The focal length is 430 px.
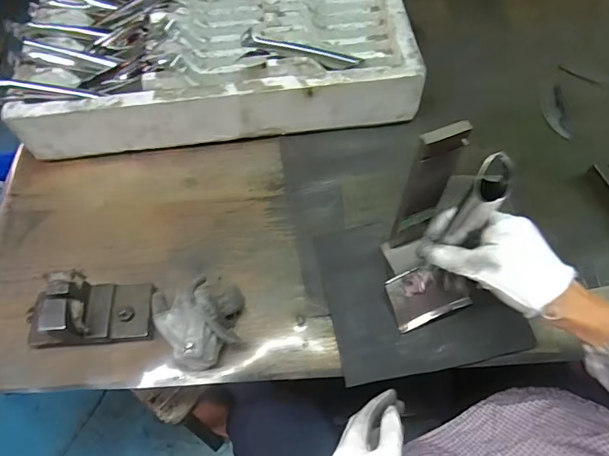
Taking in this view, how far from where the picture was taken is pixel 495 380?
2.306 feet

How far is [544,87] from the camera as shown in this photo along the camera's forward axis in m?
0.654

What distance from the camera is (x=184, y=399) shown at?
832 millimetres

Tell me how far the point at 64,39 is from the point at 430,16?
0.606m

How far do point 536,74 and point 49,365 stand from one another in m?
0.781

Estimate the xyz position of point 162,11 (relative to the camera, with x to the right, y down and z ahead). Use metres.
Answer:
(-0.211, -0.323, 0.638)

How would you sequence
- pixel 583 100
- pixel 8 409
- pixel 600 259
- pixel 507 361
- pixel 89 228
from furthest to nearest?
1. pixel 8 409
2. pixel 583 100
3. pixel 89 228
4. pixel 600 259
5. pixel 507 361

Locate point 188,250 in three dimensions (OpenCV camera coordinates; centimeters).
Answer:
(-14.8, 2.9, 54.6)

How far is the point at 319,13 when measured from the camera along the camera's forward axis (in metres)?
0.670

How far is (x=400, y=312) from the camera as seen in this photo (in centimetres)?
45.8

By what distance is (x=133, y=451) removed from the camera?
44.82 inches

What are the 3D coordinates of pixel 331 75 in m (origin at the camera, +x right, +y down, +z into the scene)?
(0.035, -0.196, 0.553)

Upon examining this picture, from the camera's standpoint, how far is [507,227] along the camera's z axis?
1.208 ft

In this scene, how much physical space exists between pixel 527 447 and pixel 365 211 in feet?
1.088

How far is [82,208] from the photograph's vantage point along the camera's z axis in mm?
591

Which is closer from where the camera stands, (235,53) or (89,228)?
(89,228)

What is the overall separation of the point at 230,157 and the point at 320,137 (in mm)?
133

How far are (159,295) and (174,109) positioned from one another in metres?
0.251

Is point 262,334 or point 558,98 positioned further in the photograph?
point 558,98

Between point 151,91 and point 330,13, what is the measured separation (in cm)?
30.6

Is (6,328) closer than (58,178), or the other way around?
(6,328)

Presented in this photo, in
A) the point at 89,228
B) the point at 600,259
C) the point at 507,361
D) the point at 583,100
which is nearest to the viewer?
the point at 507,361

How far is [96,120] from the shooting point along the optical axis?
0.562 metres
